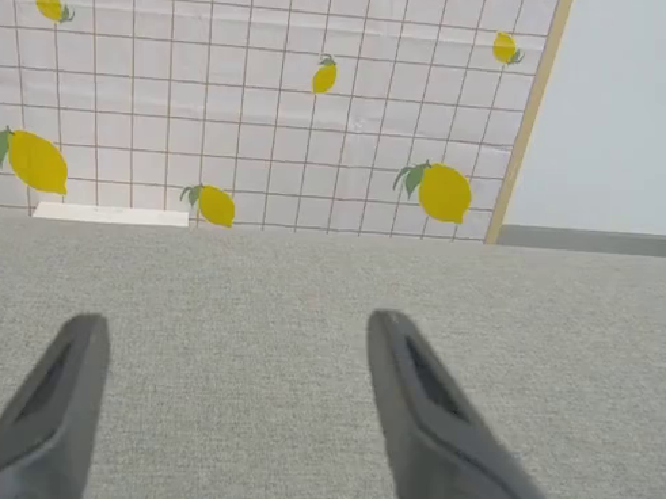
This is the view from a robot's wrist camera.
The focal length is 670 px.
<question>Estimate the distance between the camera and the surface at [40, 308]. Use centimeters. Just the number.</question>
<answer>32.1</answer>
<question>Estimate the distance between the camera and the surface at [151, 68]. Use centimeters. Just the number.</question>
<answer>82.9</answer>
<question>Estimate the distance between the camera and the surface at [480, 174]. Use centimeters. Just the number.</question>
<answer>97.3</answer>
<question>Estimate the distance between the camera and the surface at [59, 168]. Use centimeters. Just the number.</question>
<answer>86.5</answer>
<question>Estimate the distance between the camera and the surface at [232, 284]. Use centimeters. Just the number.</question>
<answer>37.1</answer>
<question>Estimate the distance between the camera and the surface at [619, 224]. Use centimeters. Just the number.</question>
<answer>126.8</answer>
